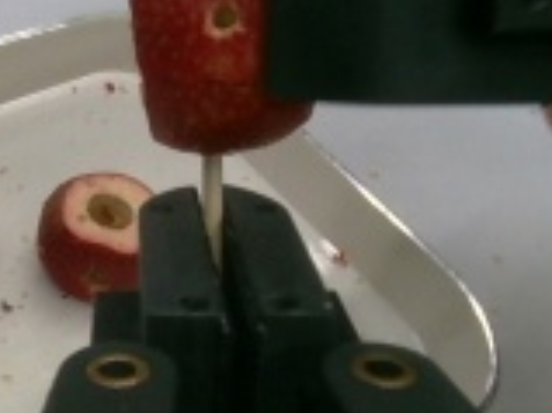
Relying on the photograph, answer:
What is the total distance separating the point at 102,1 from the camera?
25.8cm

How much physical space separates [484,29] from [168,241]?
0.130 feet

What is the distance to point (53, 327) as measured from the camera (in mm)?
166

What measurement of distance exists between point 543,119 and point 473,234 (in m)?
0.08

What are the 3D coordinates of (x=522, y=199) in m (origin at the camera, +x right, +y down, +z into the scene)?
(0.080, -0.002, 0.271)

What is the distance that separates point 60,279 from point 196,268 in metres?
0.09

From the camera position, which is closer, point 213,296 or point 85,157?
point 213,296

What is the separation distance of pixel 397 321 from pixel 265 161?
58 mm

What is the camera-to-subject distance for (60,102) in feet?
0.70

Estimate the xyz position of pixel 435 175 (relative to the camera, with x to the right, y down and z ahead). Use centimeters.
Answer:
(5.1, -1.0, 26.2)

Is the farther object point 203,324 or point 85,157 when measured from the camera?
point 85,157

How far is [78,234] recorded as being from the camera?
16.1 centimetres

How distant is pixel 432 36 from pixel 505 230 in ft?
0.62

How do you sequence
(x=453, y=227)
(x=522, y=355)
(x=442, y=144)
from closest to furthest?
1. (x=522, y=355)
2. (x=453, y=227)
3. (x=442, y=144)

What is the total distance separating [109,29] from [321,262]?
0.09 metres

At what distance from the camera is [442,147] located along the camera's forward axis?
27.4cm

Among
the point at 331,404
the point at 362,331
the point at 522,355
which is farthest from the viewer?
the point at 522,355

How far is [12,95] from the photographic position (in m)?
0.21

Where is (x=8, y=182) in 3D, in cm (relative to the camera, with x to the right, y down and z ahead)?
(-7.0, -0.6, 18.8)

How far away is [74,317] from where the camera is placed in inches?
6.69

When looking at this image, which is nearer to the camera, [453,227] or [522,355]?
[522,355]

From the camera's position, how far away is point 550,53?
0.08 meters

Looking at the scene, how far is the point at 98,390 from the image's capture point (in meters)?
0.07
